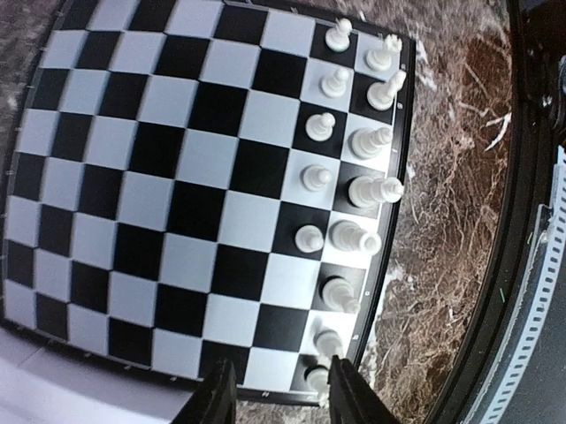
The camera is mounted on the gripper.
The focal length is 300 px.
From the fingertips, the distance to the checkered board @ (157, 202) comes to 12.3cm.
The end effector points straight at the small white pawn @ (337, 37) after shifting 3.7cm to the right and 12.1cm up.
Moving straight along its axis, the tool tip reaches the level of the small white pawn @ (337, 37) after 14.0cm.
